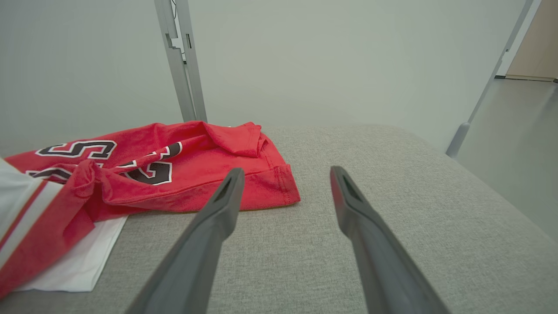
farther from camera (the spot at [328, 261] vs the spot at [171, 176]) - The spot at [171, 176]
farther from camera (the spot at [129, 126] vs the spot at [420, 234]) - The spot at [129, 126]
farther from camera (the spot at [271, 295] vs the spot at [297, 224]) - The spot at [297, 224]
the spot at [109, 235] z distance from camera - 0.20 m
